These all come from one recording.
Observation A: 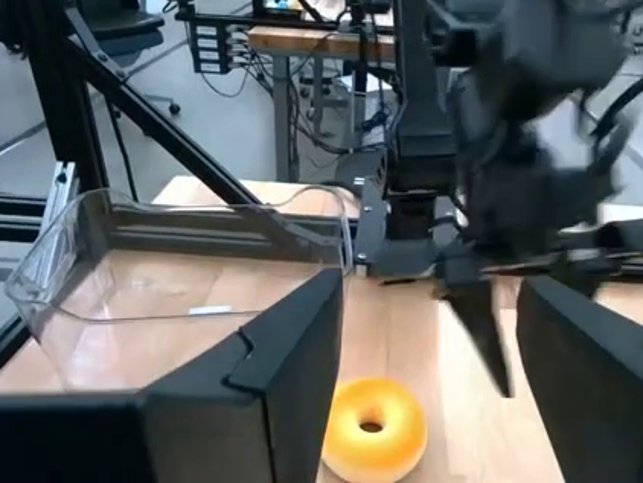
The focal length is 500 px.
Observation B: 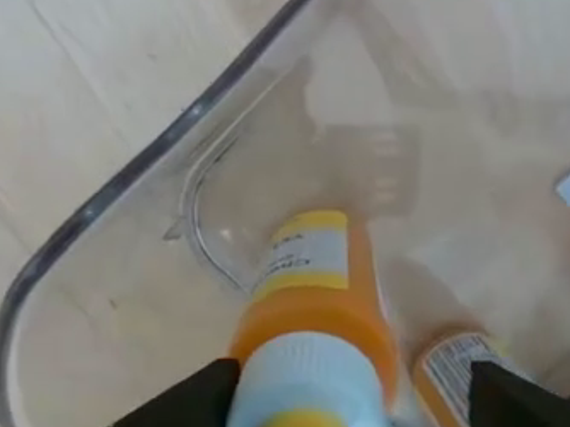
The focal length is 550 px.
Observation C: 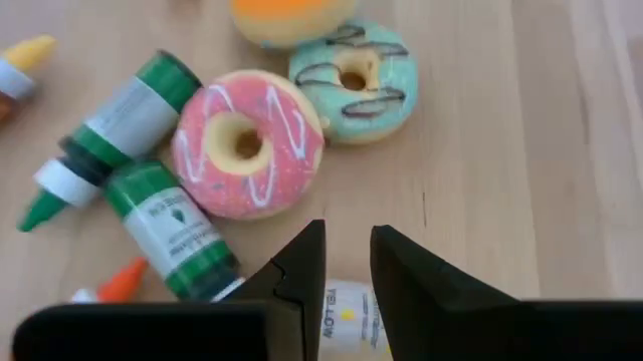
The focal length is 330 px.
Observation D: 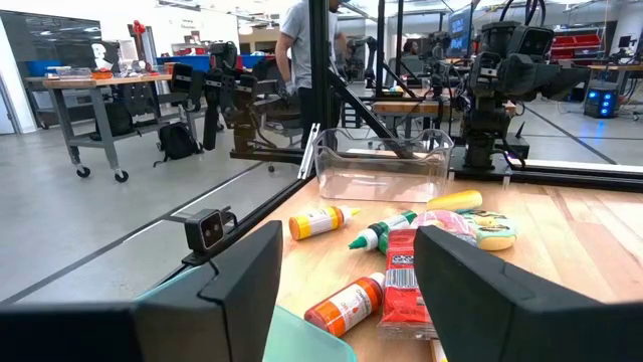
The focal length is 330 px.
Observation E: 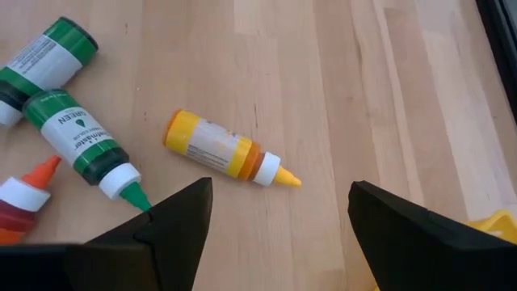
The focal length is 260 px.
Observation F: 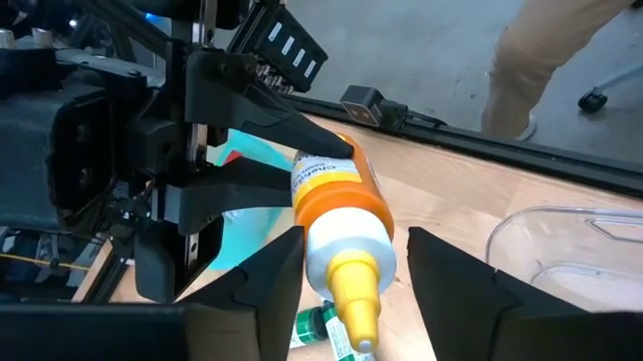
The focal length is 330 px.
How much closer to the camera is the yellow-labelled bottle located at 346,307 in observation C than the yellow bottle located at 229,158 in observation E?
5.0 centimeters.
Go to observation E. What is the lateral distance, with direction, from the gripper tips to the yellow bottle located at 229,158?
Left by 3.3 centimeters.
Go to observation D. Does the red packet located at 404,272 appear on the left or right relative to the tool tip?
Right.
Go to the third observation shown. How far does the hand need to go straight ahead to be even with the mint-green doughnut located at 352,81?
12.6 centimeters.
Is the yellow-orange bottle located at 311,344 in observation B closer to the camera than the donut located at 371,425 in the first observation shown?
Yes.
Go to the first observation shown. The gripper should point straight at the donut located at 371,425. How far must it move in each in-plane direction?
Left by 2.4 centimeters and down by 23.8 centimeters.
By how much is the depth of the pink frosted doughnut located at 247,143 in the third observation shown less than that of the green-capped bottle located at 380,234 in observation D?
25.9 centimeters.
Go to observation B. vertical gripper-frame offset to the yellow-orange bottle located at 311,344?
Up by 1.4 centimeters.
